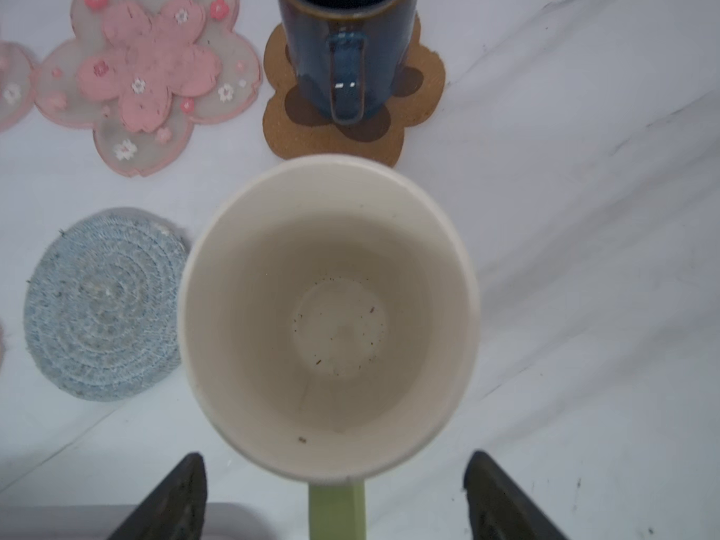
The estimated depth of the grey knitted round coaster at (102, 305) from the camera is 19.8 cm.
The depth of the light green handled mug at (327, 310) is 19.2 cm.
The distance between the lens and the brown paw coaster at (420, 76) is 22.7 cm.
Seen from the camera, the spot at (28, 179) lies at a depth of 21.6 cm.
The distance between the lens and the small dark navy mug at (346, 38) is 14.5 cm.
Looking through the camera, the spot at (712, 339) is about 20.7 cm away.
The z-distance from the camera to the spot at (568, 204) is 22.0 cm.
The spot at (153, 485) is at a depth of 18.7 cm.
